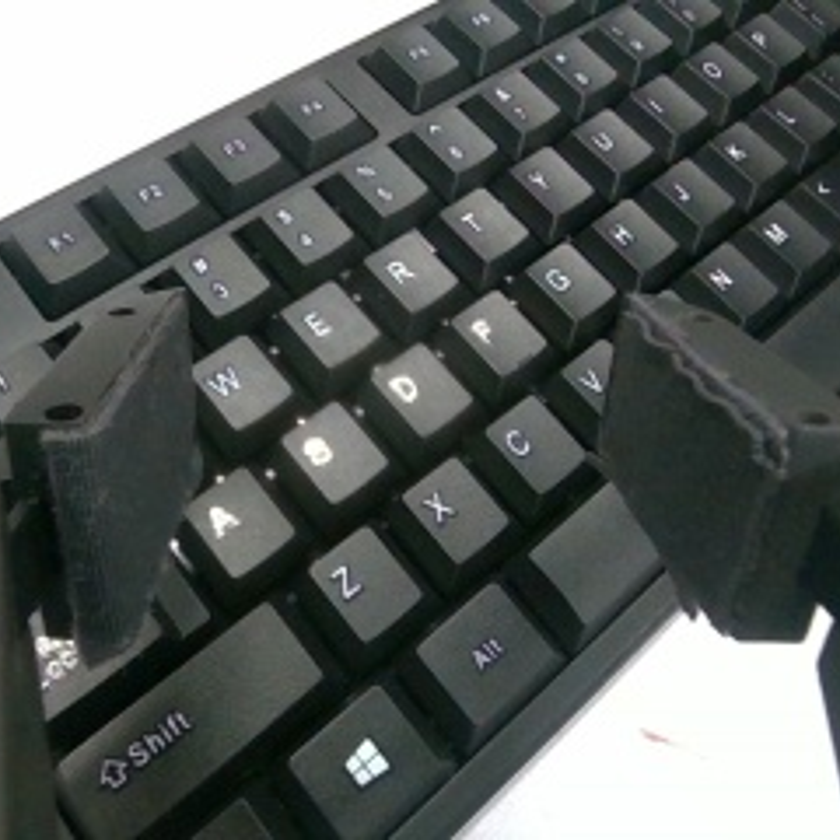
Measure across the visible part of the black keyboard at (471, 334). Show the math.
Actual size ≈ 13.1 cm
Endpoints: (330, 56), (633, 652)
Apparent size = √((633 − 330)² + (652 − 56)²) = 669 px
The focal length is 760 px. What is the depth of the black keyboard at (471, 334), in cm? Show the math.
Distance = focal length × actual size ÷ apparent size = 760 × 13.1 ÷ 669 = 14.9 cm
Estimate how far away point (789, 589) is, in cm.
7.0
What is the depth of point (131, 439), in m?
0.078
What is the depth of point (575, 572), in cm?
12.0
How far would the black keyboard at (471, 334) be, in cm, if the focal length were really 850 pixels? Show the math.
Distance = focal length × actual size ÷ apparent size = 850 × 13.1 ÷ 669 = 16.6 cm
